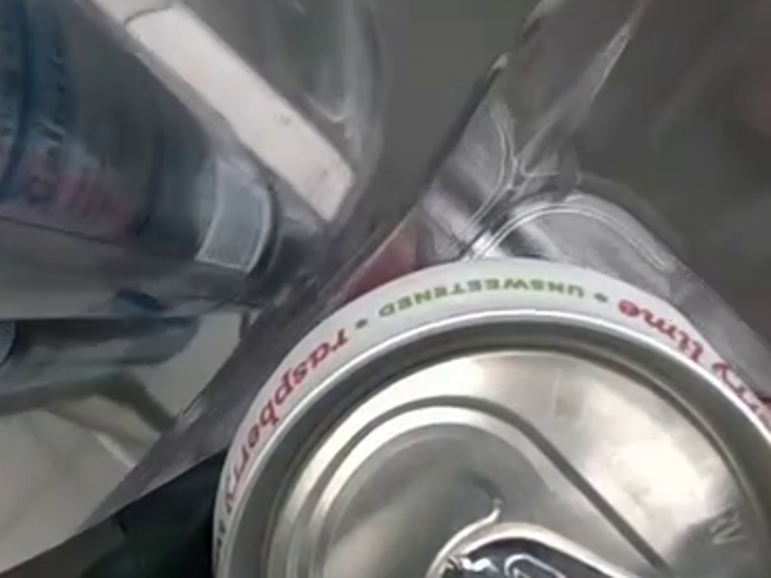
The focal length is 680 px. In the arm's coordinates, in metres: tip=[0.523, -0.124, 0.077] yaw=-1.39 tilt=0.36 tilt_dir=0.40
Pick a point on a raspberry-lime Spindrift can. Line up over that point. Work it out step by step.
Raspberry-lime Spindrift can: at (513, 509)
Where the gripper would land: (485, 450)
Error right in the picture ≈ 0.003 m
Error up in the picture ≈ 0.003 m
Picture right, in the arm's axes = (cos(yaw), sin(yaw)) = (cos(-1.39), sin(-1.39)) = (0.180, -0.984)
Picture up, in the arm's axes = (-sin(yaw), cos(yaw)) = (0.984, 0.180)
Move = error right × picture right + error up × picture up = 0.003 × (0.180, -0.984) + 0.003 × (0.984, 0.180) = (0.003, -0.002) m
Goal = tip + move = (0.523, -0.124) + (0.003, -0.002) = (0.526, -0.126) m
Length of the move = √(0.003² + (-0.002)²) = 0.004 m
Lined up to begin with (within 0.02 m)? 0.004 < 0.02, so yes
